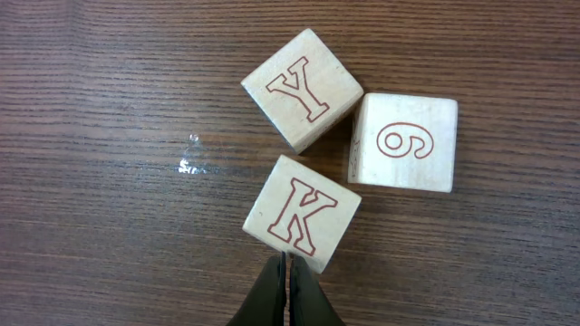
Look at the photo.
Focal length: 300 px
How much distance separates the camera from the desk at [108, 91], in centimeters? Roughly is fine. 14
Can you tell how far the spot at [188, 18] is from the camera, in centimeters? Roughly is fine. 14
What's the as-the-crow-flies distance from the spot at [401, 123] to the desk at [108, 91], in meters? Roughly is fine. 0.13
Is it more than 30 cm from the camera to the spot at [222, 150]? Nope.
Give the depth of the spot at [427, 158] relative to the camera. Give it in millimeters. 92
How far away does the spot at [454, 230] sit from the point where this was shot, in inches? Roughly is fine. 5
